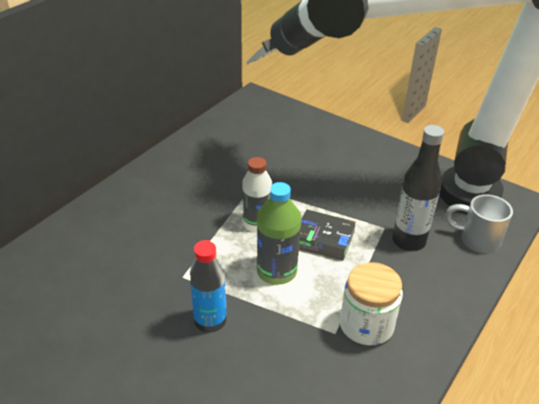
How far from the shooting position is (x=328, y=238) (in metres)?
1.065

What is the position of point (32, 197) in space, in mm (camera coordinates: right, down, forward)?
(-428, -8, 1132)

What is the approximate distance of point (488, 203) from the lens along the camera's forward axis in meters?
1.096

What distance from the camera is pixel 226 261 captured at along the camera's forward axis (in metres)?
1.060

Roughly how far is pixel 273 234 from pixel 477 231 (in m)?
0.366

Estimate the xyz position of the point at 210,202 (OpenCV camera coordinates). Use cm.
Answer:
(-11.0, 0.1, 117.5)

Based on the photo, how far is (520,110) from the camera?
1041 mm

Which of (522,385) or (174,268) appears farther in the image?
(522,385)

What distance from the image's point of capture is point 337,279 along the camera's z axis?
1.034 m

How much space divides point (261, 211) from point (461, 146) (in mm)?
400

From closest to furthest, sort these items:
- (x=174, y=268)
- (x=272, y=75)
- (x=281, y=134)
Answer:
(x=174, y=268) → (x=281, y=134) → (x=272, y=75)

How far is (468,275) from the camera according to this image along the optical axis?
1.045 m

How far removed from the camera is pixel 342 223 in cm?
109.5

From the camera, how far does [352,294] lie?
888mm

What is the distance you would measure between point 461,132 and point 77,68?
70.1cm

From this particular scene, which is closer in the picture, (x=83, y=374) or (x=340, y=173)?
(x=83, y=374)

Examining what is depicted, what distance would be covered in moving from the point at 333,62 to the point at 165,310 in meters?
2.508
